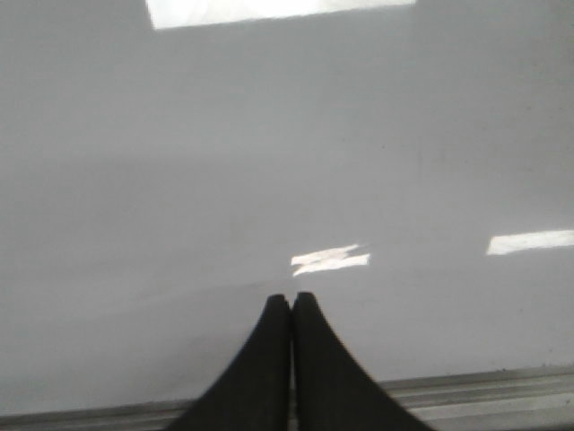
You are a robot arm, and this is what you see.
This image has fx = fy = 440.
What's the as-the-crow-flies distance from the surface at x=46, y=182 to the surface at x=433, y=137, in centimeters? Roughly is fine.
15 cm
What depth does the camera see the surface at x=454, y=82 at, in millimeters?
176 mm
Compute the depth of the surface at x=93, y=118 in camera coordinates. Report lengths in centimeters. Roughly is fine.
16 cm
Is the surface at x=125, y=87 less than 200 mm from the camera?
yes
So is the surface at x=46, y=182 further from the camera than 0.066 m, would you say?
yes
